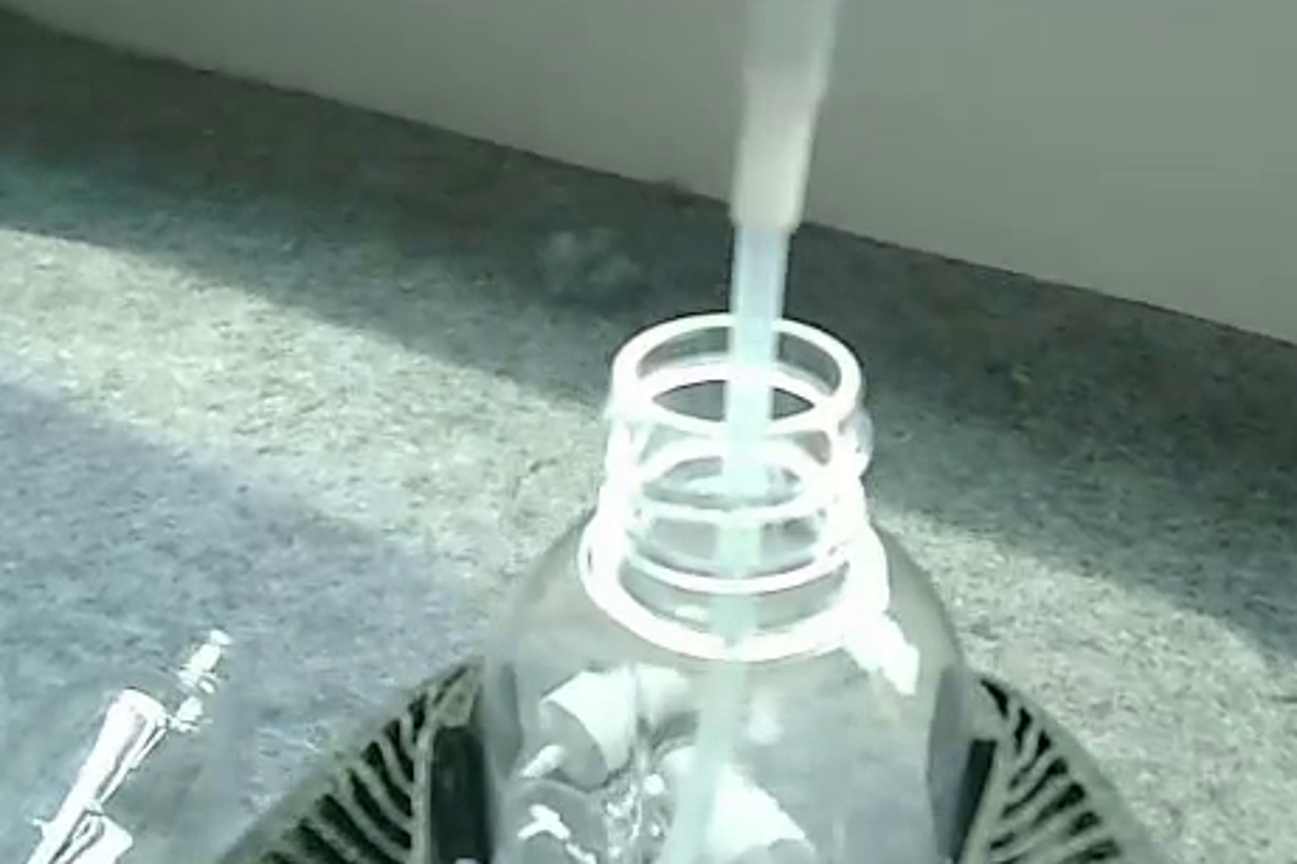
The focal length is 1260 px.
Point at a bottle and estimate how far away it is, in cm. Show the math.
Location: (721, 735)
Endpoints: (485, 721), (969, 721)
Apparent span = 969 - 485 = 484 px
Actual span ≈ 4.4 cm
Depth = focal length * actual span / apparent span = 1260 * 4.4 / 484 = 11.5 cm
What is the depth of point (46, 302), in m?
0.419
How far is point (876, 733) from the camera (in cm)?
11.2
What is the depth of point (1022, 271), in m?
0.467
